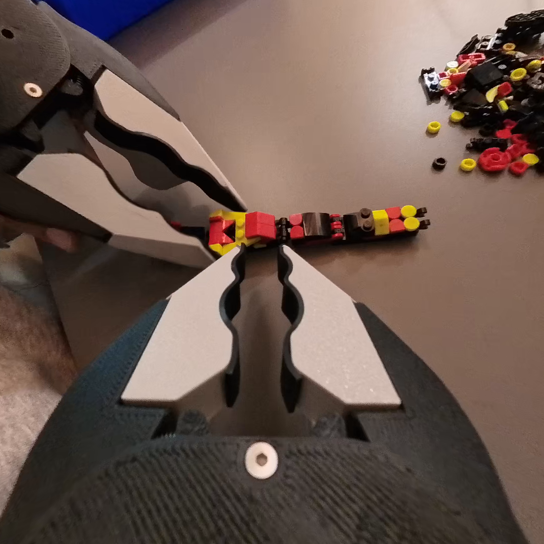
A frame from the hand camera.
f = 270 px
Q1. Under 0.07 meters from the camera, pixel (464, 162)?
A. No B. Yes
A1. A

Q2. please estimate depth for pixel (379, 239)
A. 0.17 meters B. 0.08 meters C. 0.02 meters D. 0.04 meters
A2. A

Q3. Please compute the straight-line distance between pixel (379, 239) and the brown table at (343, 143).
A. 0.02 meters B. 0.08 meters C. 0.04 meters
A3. B

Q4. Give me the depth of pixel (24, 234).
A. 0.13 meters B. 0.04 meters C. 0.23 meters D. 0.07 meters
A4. C

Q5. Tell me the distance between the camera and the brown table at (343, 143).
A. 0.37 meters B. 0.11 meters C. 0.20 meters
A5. C

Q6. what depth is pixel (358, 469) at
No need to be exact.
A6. 0.05 meters

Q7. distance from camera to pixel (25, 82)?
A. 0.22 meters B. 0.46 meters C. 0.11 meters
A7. C

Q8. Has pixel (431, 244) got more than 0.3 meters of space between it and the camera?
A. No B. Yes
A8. A

